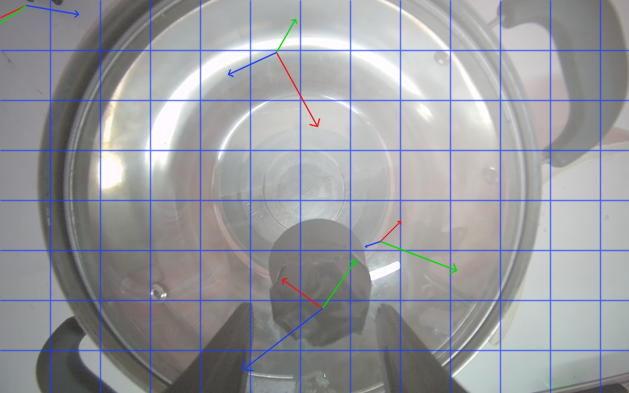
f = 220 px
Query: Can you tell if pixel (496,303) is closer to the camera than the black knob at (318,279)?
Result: no
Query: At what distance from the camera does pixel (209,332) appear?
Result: 17.2 cm
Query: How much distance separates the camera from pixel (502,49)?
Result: 10.4 cm
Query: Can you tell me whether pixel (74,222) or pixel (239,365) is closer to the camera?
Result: pixel (239,365)
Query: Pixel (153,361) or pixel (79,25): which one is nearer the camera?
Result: pixel (153,361)
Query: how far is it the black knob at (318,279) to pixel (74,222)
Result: 13.6 cm
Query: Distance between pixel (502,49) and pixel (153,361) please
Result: 25.5 cm
